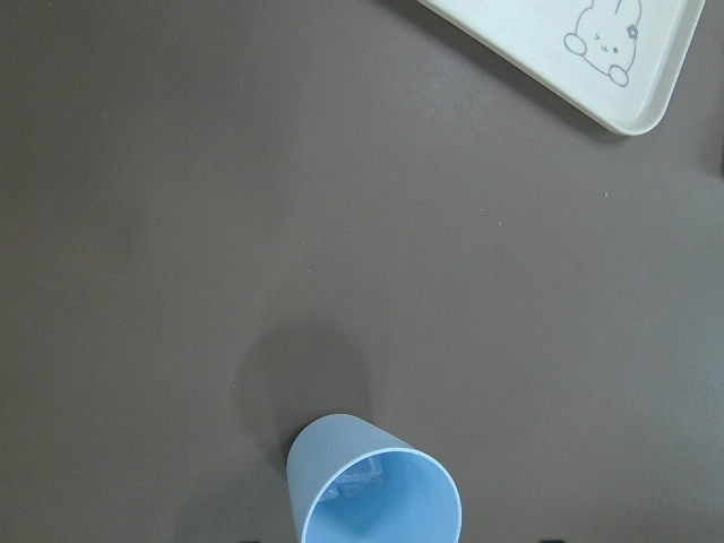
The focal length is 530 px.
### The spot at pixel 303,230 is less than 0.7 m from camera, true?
Yes

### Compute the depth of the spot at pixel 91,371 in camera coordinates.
Approx. 0.265 m

